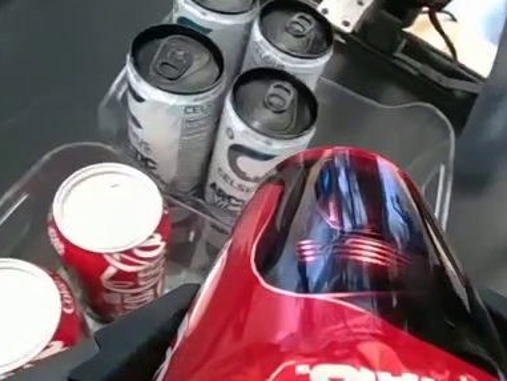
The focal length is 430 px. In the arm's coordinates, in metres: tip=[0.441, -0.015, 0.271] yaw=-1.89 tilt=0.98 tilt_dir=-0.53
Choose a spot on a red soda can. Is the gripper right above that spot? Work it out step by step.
Red soda can: pixel (108, 217)
Going straight down, the gripper lands at: (328, 308)
Gap right in the image ≈ -0.078 m
Gap up in the image ≈ 0.091 m
Image right, in the arm's axes = (cos(yaw), sin(yaw)) = (cos(-1.89), sin(-1.89)) = (-0.314, -0.949)
Image up, in the arm's axes = (-sin(yaw), cos(yaw)) = (0.949, -0.314)
Move = gap right · image right + gap up · image up = -0.078 · (-0.314, -0.949) + 0.091 · (0.949, -0.314) = (0.111, 0.045) m
New position = tip + move = (0.441, -0.015) + (0.111, 0.045) = (0.552, 0.030) m
Length of the move = √(0.111² + 0.045²) = 0.120 m
Lined up (within 0.02 m)? 0.120 ≥ 0.02, so no
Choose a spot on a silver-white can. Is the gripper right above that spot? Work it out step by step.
Silver-white can: pixel (173, 67)
Going straight down, the gripper lands at: (328, 308)
Gap right in the image ≈ -0.060 m
Gap up in the image ≈ 0.174 m
Image right, in the arm's axes = (cos(yaw), sin(yaw)) = (cos(-1.89), sin(-1.89)) = (-0.314, -0.949)
Image up, in the arm's axes = (-sin(yaw), cos(yaw)) = (0.949, -0.314)
Move = gap right · image right + gap up · image up = -0.060 · (-0.314, -0.949) + 0.174 · (0.949, -0.314) = (0.184, 0.002) m
New position = tip + move = (0.441, -0.015) + (0.184, 0.002) = (0.625, -0.013) m
Length of the move = √(0.184² + 0.002²) = 0.184 m
Lined up (within 0.02 m)? 0.184 ≥ 0.02, so no
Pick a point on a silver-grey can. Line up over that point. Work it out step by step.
Silver-grey can: pixel (292, 36)
Going straight down, the gripper lands at: (328, 308)
Gap right in the image ≈ 0.010 m, ignoring height (the point only appears left of the landing spot because of the viewpoint)
Gap up in the image ≈ 0.228 m
Image right, in the arm's axes = (cos(yaw), sin(yaw)) = (cos(-1.89), sin(-1.89)) = (-0.314, -0.949)
Image up, in the arm's axes = (-sin(yaw), cos(yaw)) = (0.949, -0.314)
Move = gap right · image right + gap up · image up = 0.010 · (-0.314, -0.949) + 0.228 · (0.949, -0.314) = (0.213, -0.081) m
New position = tip + move = (0.441, -0.015) + (0.213, -0.081) = (0.654, -0.096) m
Length of the move = √(0.213² + (-0.081)²) = 0.228 m
Lined up before moving (within 0.02 m)? 0.228 ≥ 0.02, so no
